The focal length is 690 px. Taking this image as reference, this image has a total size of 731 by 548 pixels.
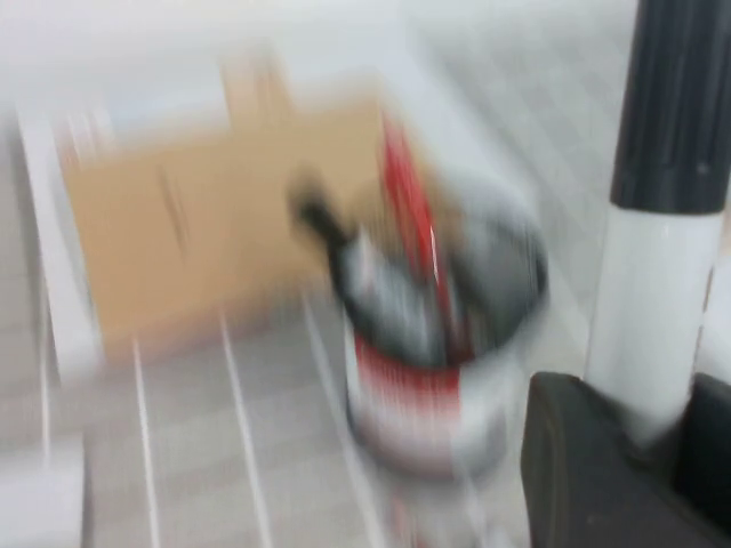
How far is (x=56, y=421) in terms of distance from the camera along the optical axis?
15.27 inches

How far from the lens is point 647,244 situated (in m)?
0.094

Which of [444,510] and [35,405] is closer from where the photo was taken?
[444,510]

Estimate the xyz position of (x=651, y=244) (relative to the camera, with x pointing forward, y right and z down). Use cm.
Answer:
(9.4, 3.9, -0.5)

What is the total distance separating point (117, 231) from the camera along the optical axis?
0.454 meters

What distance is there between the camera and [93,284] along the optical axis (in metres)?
0.428

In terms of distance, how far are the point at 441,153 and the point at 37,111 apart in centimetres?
31.8

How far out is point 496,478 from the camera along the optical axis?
1.184 feet

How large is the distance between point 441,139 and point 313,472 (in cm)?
31.9

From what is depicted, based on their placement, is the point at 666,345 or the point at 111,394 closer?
the point at 666,345

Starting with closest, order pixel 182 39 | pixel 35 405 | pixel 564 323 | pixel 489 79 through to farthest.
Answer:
pixel 35 405, pixel 564 323, pixel 182 39, pixel 489 79

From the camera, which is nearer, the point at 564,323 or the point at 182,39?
the point at 564,323

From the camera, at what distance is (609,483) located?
0.077 m

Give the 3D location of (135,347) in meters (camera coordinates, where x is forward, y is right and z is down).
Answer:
(0.406, -0.130, 0.038)

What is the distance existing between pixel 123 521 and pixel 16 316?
169mm

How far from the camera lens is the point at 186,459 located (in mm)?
371

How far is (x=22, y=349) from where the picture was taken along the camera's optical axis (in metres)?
0.424

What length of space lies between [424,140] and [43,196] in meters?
0.294

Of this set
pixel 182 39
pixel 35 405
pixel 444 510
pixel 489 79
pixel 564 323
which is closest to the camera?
pixel 444 510

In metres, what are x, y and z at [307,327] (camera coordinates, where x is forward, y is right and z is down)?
(0.433, -0.032, 0.028)

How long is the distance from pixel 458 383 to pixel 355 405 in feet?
0.214

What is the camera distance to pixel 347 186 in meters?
0.491

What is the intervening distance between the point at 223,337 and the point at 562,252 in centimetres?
23.8
